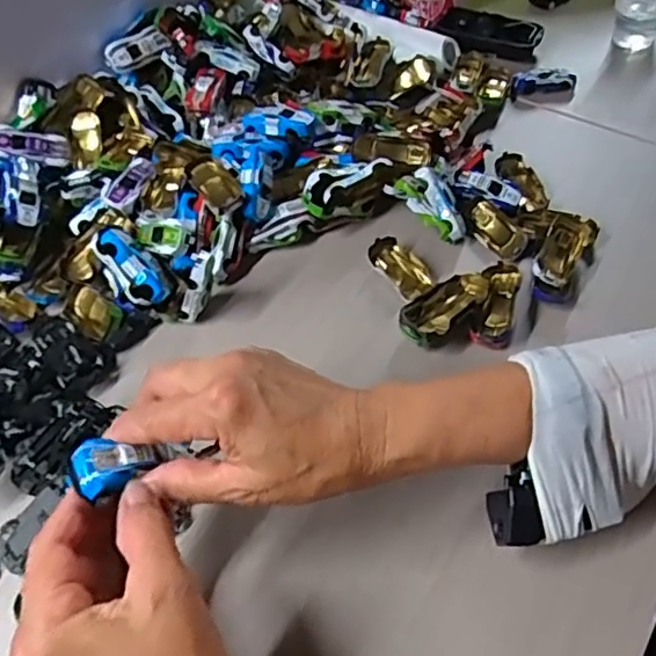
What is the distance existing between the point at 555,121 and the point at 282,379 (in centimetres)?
40.7

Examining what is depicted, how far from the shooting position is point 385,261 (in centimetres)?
50.8

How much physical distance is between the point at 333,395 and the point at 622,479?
0.164m

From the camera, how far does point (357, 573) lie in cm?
37.0

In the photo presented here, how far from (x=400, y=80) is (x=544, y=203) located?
8.03 inches

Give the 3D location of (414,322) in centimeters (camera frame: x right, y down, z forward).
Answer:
(6.0, -0.4, 44.8)

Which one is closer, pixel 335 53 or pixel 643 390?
pixel 643 390

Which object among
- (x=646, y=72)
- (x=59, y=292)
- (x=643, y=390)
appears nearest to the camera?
(x=643, y=390)

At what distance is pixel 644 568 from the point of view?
1.149 ft

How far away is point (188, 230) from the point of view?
500 mm

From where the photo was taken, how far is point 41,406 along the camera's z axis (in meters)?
0.446

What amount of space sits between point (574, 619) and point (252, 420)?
201 mm

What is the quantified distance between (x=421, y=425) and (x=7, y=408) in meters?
0.269

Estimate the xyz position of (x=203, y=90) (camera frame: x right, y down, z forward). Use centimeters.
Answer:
(-11.0, -21.4, 59.0)

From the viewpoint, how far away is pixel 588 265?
48.2 cm

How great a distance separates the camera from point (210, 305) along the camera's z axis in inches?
19.86

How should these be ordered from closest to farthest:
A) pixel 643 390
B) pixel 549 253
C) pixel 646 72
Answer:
pixel 643 390
pixel 549 253
pixel 646 72

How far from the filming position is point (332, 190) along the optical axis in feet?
1.681

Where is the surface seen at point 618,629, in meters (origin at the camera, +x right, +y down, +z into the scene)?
(0.152, 0.157, 0.339)

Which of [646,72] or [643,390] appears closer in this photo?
[643,390]

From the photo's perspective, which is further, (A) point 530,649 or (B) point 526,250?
(B) point 526,250

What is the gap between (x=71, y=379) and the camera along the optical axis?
462 mm

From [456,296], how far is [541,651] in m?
0.228
